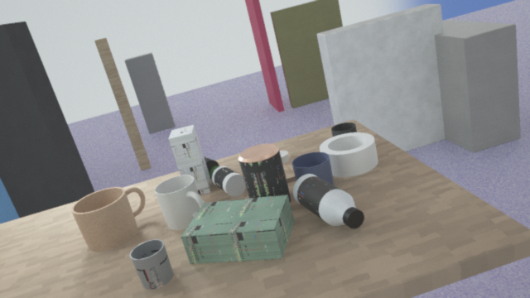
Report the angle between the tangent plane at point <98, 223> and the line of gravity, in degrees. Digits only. 1
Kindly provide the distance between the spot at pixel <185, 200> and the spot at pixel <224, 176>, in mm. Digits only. 116
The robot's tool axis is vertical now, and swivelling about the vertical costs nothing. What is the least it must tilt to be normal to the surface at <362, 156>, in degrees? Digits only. 90
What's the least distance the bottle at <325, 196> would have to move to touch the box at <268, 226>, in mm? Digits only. 23
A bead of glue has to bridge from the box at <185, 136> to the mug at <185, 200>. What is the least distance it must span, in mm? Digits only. 57
